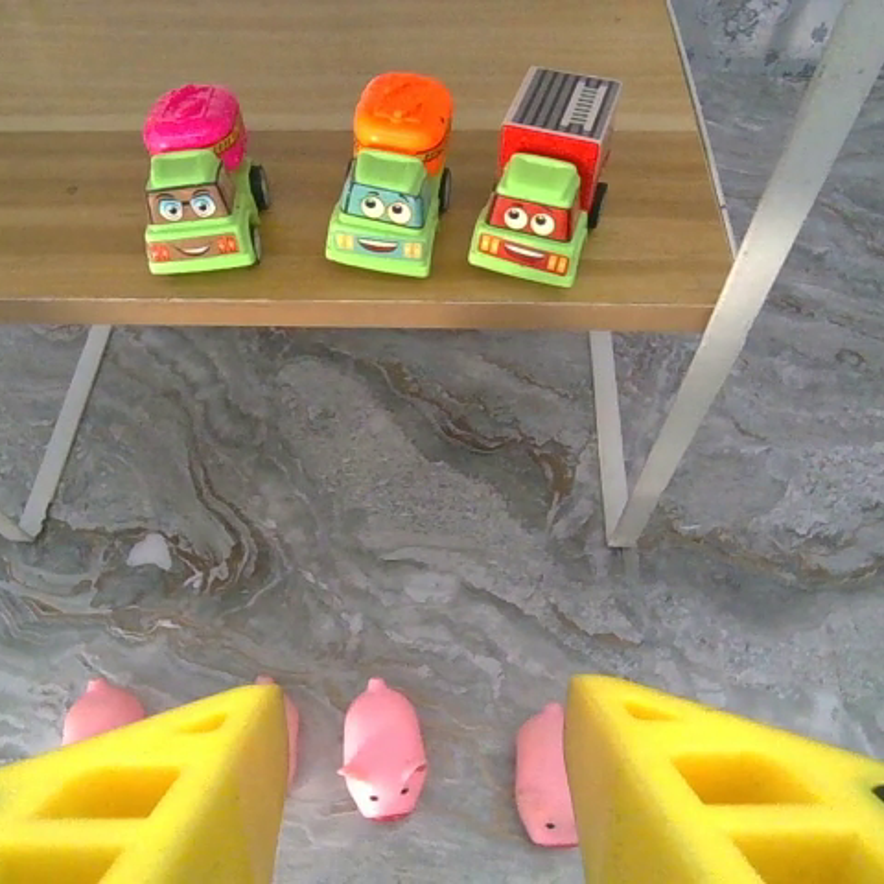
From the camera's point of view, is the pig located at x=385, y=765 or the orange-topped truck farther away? The pig
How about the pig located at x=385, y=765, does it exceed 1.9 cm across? Yes
